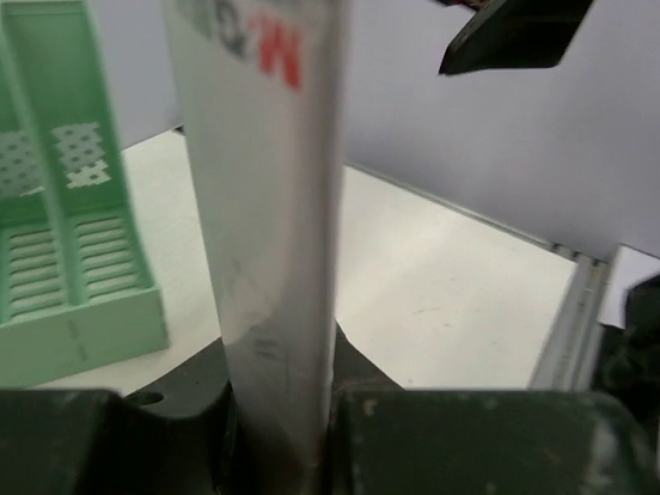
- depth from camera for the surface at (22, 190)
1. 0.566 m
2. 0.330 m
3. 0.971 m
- 1.
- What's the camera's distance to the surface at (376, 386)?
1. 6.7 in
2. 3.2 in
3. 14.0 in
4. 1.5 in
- 2.
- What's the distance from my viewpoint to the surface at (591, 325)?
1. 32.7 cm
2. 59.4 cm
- 2.
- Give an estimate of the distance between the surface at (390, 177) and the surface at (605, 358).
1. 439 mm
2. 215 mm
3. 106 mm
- 1.
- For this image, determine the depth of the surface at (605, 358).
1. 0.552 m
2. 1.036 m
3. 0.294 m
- 1.
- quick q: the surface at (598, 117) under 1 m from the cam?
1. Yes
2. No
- 1.
